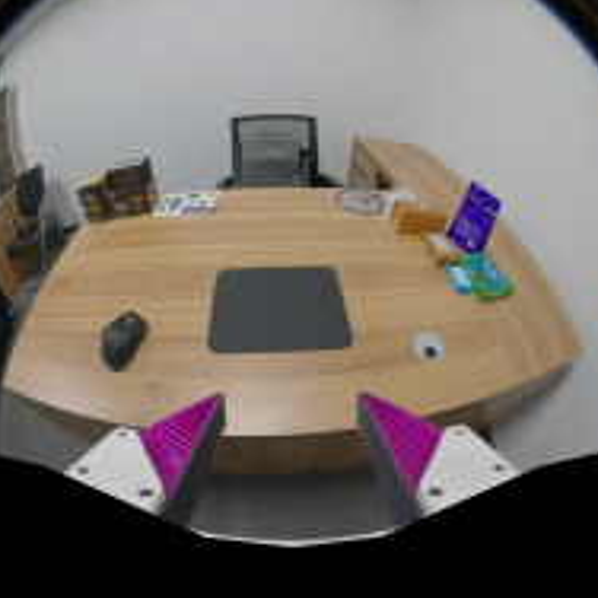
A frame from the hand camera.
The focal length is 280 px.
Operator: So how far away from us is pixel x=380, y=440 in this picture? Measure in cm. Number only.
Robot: 11.0
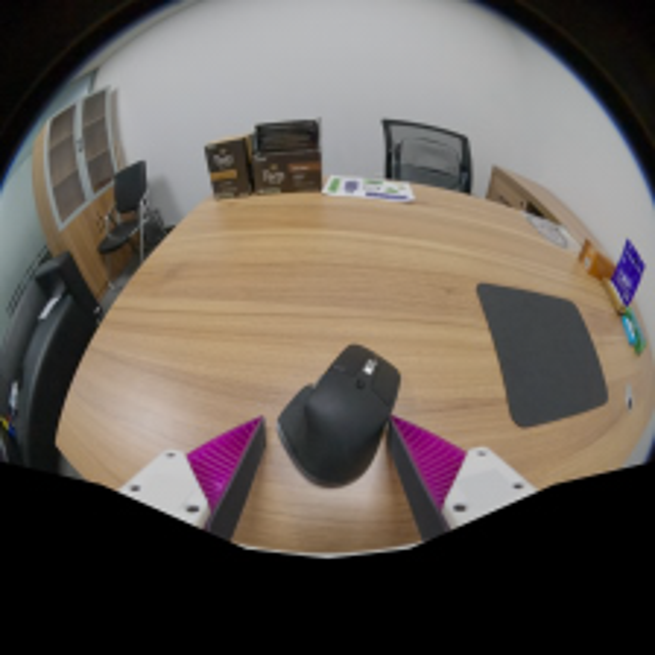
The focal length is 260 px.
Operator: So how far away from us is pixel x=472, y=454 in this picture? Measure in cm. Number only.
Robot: 9.5
